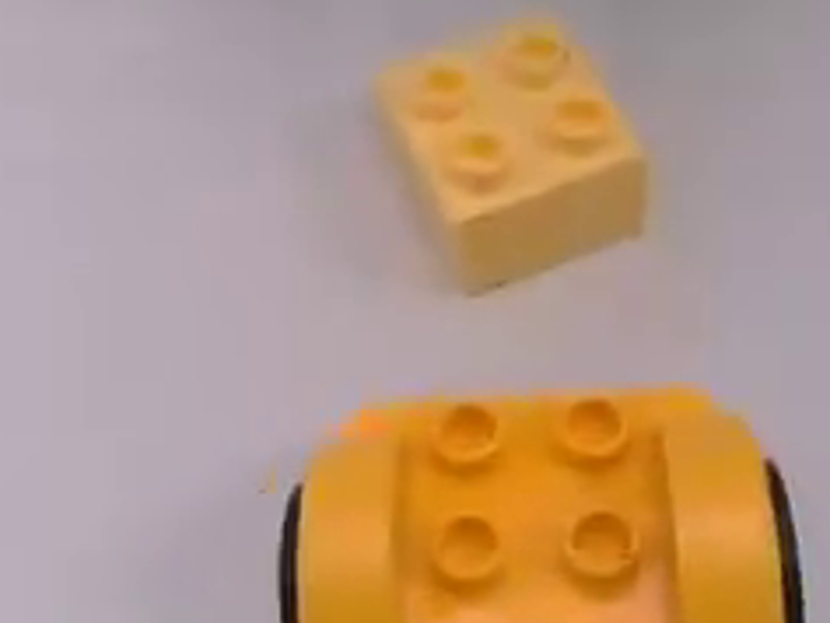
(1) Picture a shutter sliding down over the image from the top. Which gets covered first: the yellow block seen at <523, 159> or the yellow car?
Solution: The yellow block.
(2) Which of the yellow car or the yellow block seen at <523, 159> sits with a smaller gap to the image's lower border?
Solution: The yellow car.
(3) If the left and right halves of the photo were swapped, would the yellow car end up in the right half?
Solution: No.
